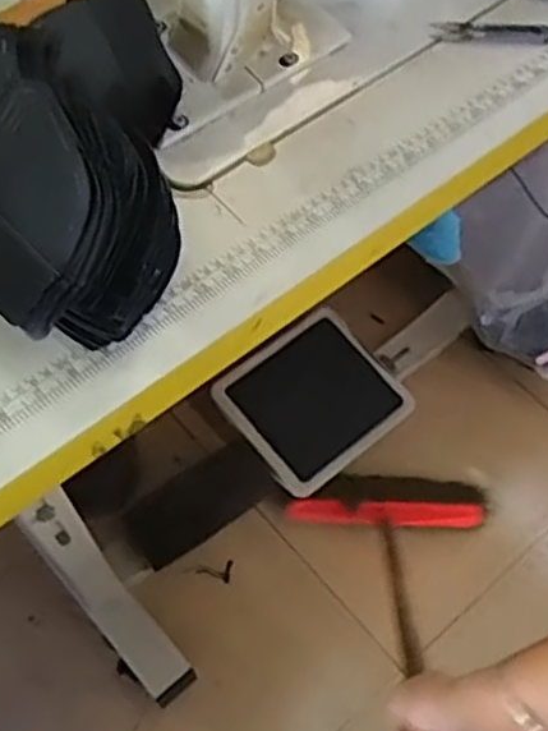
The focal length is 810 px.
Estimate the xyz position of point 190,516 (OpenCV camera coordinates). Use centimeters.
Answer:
(-12.9, 23.6, 126.3)

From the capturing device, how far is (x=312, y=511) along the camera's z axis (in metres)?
1.182

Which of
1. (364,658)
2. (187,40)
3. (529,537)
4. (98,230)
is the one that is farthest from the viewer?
(529,537)

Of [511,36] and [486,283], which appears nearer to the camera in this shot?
[511,36]

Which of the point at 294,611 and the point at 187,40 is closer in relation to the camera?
the point at 187,40

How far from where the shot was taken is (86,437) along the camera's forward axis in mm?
528

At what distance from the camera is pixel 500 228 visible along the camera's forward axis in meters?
1.117

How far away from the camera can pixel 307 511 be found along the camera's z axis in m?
1.182

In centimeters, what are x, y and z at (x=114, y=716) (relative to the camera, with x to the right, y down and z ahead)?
(-21.6, 47.5, 109.2)

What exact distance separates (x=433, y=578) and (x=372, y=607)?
98mm

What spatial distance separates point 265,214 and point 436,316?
81.0 cm

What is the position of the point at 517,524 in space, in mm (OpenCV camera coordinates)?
(374, 244, 1222)

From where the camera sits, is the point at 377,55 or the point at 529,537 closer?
the point at 377,55

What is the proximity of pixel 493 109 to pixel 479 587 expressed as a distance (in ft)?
2.422

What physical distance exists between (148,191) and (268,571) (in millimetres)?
788

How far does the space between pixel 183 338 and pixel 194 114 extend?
0.632 ft

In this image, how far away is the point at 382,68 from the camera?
2.223ft

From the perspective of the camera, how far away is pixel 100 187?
499mm

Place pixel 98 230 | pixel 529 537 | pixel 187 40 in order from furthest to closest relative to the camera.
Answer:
pixel 529 537 > pixel 187 40 > pixel 98 230

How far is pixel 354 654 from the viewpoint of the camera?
1.110 meters

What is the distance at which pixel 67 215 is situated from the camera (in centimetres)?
50.2

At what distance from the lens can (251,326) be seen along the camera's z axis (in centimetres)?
55.7

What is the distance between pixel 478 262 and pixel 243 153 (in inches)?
25.73
